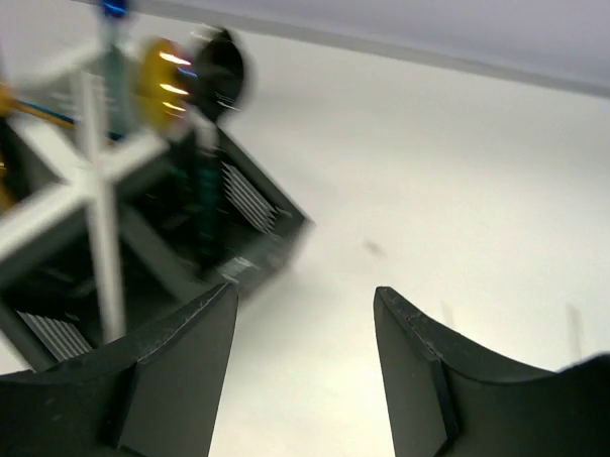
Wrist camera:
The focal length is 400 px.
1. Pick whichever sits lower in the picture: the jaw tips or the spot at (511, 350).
The spot at (511, 350)
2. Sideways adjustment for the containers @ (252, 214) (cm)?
Left by 4.6 cm
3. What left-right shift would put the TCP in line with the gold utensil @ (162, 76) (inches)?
Left by 3.2 in
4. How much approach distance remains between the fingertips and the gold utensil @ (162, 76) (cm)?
12.8 cm
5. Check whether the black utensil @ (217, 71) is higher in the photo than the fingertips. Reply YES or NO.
YES
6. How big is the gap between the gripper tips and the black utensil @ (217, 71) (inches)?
5.8 in
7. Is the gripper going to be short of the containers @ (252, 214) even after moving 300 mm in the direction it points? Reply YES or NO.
NO
